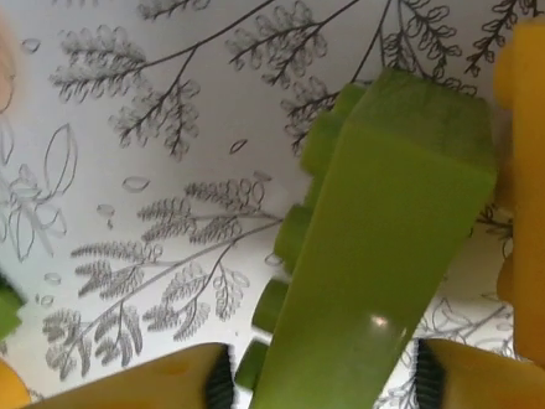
Q: distance between the green lego at (370, 291) and the spot at (40, 60) (millimetres)?
approximately 88mm
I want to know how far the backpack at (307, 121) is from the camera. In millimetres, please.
I can't tell, because I don't see any backpack.
